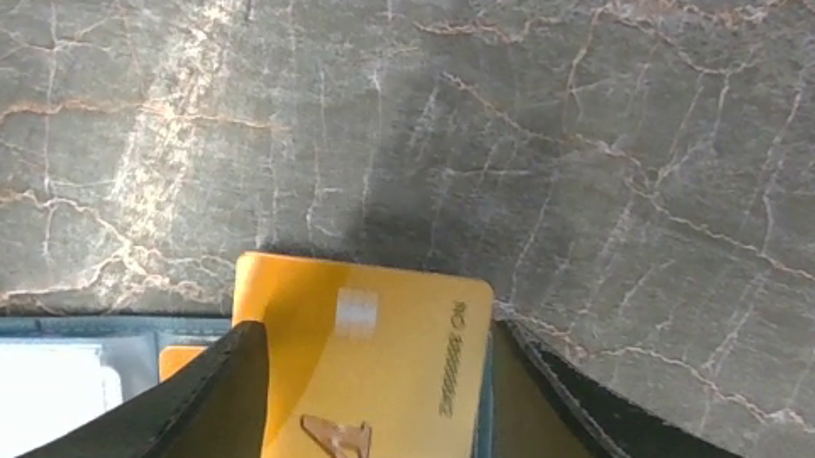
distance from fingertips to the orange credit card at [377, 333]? 0.6 centimetres
